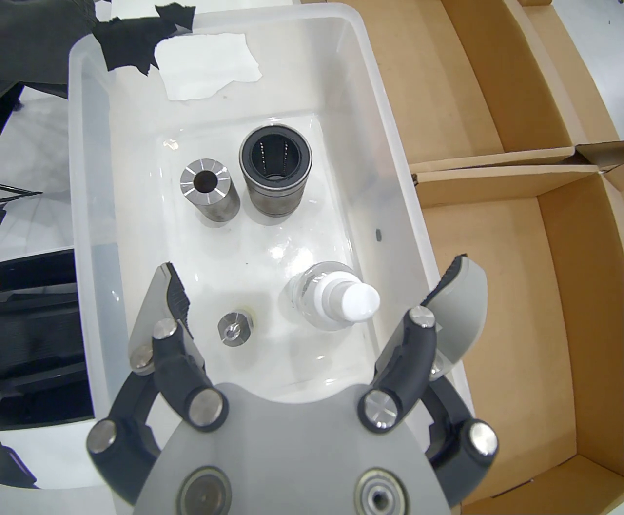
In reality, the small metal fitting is 2.4 centimeters wide.
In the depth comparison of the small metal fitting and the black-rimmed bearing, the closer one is the small metal fitting.
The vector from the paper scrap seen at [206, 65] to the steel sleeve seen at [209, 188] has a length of 9.4 centimeters.
